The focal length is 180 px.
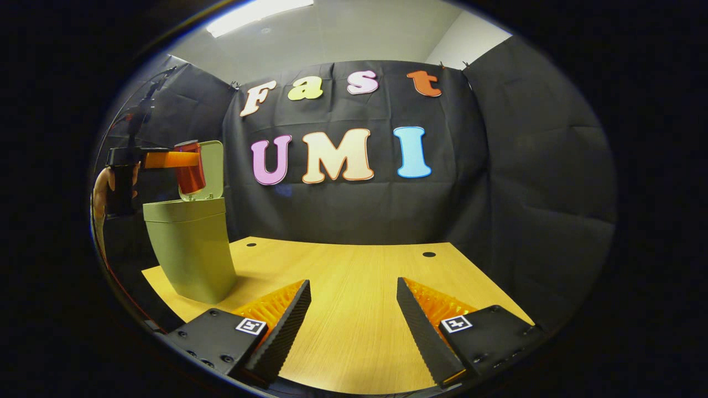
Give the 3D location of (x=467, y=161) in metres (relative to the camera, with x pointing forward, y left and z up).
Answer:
(0.663, -0.539, 0.279)

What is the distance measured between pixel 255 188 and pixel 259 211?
157 millimetres

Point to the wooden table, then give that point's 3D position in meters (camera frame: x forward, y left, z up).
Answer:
[354,288], at (0.419, -0.015, -0.203)

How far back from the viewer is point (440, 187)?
0.723 meters

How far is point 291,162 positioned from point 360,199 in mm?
426

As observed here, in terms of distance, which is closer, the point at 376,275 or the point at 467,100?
the point at 376,275

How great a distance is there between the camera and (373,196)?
81.3 centimetres

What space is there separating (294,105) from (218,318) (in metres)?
1.140

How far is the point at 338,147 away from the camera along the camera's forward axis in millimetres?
827

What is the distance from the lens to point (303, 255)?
67.1 cm

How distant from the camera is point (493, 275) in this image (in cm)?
64.5

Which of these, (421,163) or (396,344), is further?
(421,163)

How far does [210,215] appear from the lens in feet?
1.074

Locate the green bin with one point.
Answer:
(191, 249)

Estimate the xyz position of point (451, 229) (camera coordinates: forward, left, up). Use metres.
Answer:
(0.756, -0.484, -0.072)

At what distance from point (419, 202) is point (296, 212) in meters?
0.601

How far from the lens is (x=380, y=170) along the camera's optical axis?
0.793 m

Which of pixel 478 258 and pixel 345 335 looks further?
pixel 478 258

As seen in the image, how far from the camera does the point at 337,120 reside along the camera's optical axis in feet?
2.668
